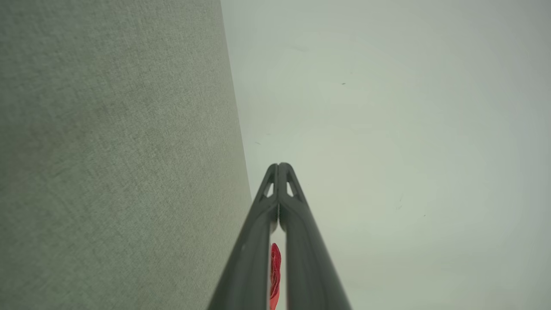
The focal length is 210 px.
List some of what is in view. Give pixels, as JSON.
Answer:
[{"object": "garment", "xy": [276, 268]}]

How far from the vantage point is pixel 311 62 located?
1.515 feet

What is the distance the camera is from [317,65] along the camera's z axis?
462 mm
